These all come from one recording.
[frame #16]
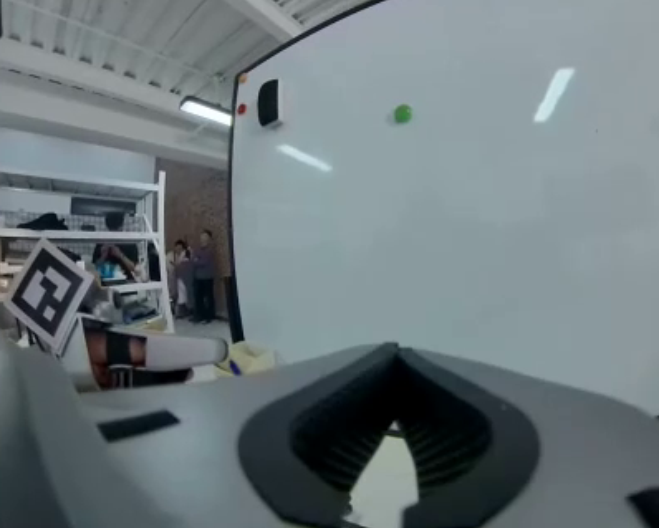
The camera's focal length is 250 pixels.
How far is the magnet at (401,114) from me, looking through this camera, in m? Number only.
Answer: 0.356
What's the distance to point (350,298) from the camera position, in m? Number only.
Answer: 0.454
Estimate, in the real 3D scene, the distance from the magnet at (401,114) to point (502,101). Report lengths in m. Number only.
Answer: 0.168
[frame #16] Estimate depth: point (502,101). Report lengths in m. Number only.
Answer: 0.259
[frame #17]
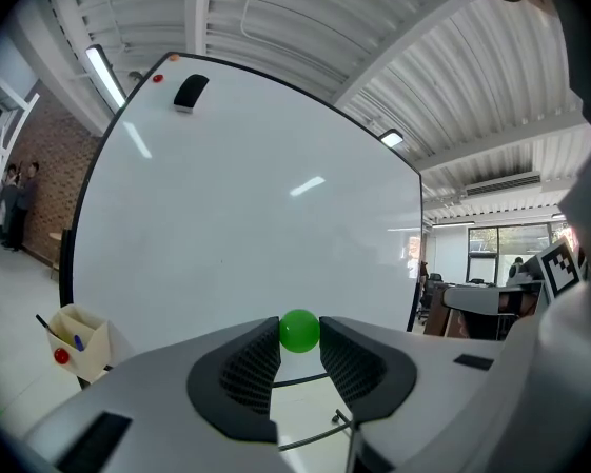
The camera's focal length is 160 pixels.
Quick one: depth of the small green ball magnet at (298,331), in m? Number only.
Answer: 0.101
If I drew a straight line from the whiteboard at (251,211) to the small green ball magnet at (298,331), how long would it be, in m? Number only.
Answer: 0.295
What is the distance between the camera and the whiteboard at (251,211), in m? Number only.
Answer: 0.349
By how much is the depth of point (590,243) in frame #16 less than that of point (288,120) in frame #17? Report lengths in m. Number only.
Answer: 0.175
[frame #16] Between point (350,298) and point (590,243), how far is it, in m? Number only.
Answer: 0.393
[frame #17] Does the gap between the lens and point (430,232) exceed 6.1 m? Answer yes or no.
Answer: no
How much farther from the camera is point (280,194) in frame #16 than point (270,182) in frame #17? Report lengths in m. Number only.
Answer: 0.163
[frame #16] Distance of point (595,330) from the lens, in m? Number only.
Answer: 0.227
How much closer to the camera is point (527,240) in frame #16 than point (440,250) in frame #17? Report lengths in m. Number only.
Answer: 3.508
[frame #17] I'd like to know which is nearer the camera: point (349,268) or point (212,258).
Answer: point (212,258)
